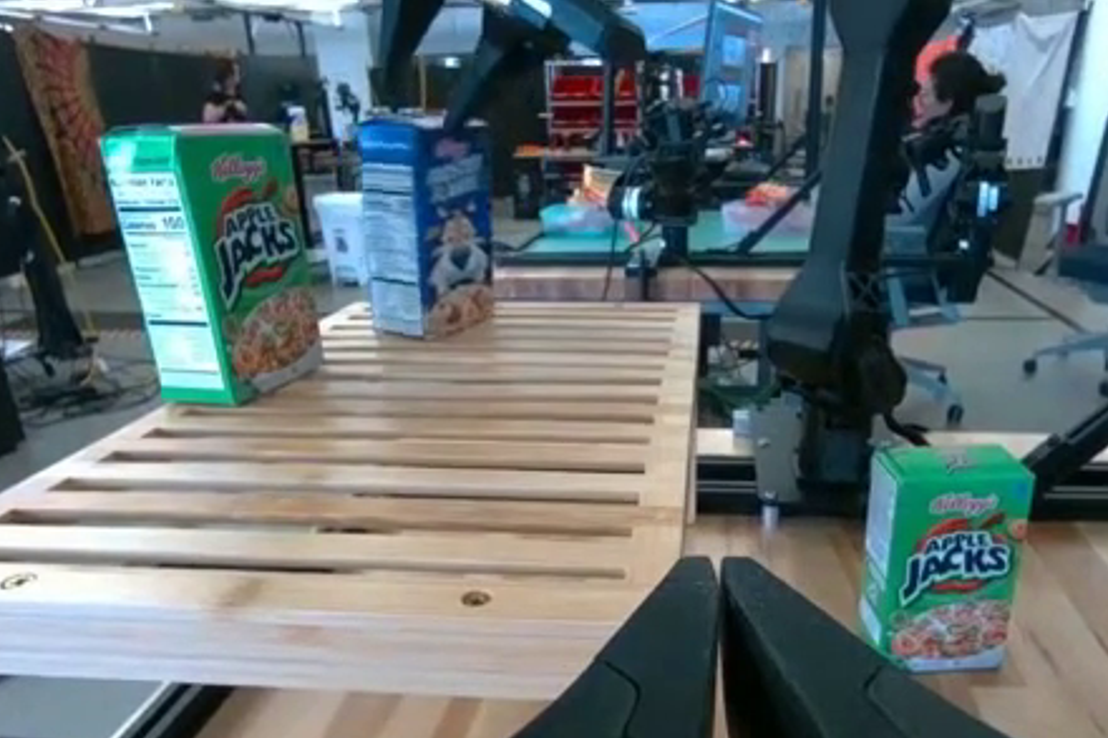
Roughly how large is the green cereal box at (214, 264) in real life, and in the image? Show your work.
Actual size ≈ 12.1 cm
Endpoints: (192, 127), (237, 403)
Size in pixels = √((237 - 192)² + (403 - 127)²) = 280 px
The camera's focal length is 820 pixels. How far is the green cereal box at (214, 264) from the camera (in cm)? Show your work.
Depth = focal length · actual size / size in pixels = 820 · 12.1 / 280 = 35.4 cm
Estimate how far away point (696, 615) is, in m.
0.085
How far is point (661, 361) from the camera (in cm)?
44.5
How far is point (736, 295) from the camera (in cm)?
164.5
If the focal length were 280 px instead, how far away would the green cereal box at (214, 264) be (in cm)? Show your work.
Depth = focal length · actual size / size in pixels = 280 · 12.1 / 280 = 12.1 cm
